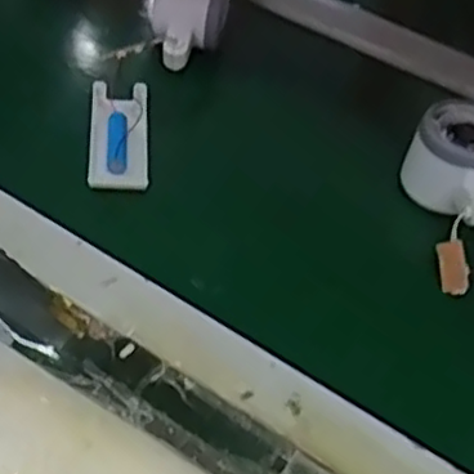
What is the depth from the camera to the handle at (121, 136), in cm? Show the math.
Edge pixels: (138, 82), (132, 190)
Physical size across the view ≈ 7.5 cm
Size in the image = √((138 − 132)² + (190 − 82)²) = 108 px
Focal length ≈ 790 px
Depth = focal length × physical size ÷ size in the image = 790 × 7.5 ÷ 108 = 54.9 cm
